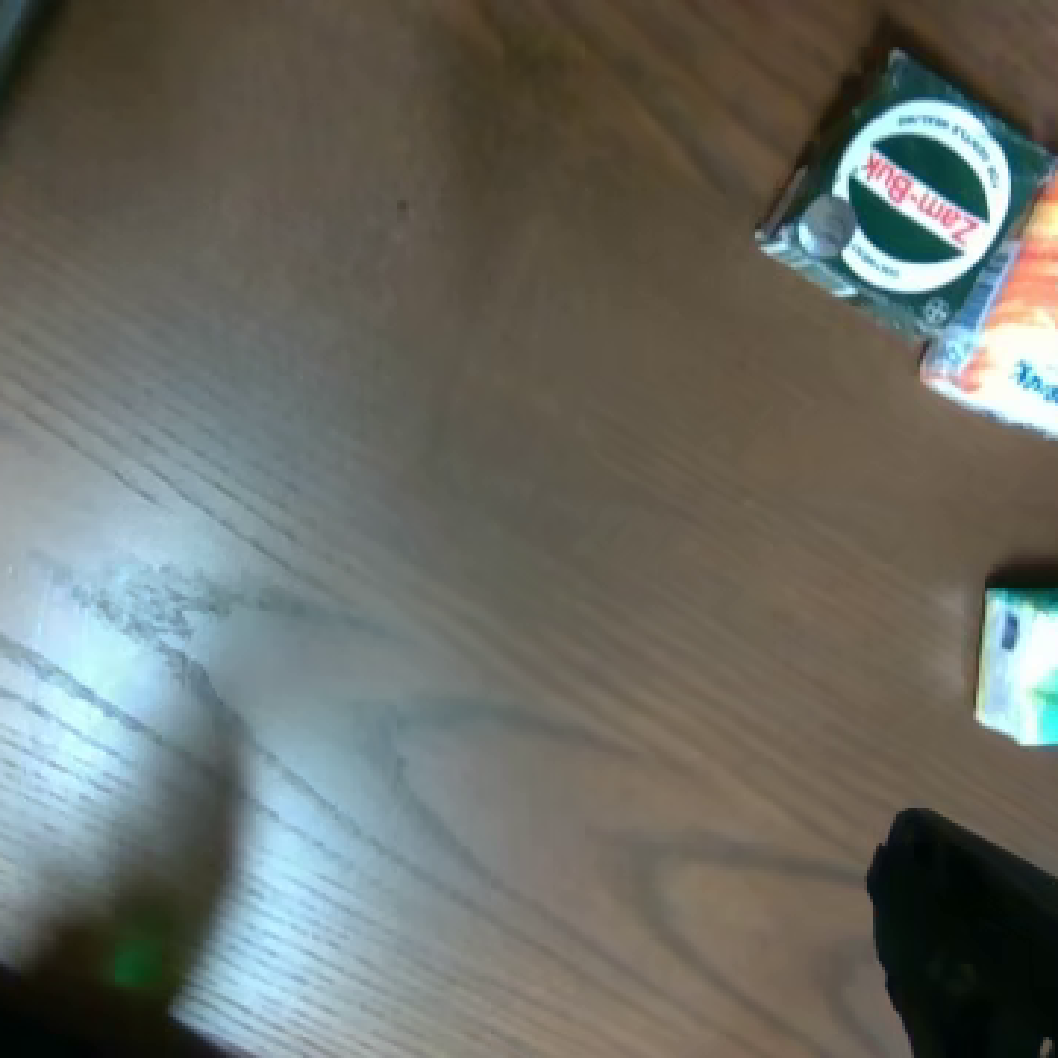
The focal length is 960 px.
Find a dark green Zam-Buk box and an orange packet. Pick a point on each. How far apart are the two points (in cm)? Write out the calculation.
Dark green Zam-Buk box: pixel (909, 192), depth: about 28.6 cm
Orange packet: pixel (1033, 357), depth: about 29.4 cm
Difference in the image plane: about 6.4 cm
Depth difference = 29.4 - 28.6 = 0.8 cm
Straight-line distance = sqrt(difference in the image plane^2 + depth difference^2) = sqrt(6.4^2 + 0.8^2) = 6.4 cm
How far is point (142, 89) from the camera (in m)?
0.295
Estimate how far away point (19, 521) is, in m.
0.324
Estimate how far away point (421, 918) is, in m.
0.364
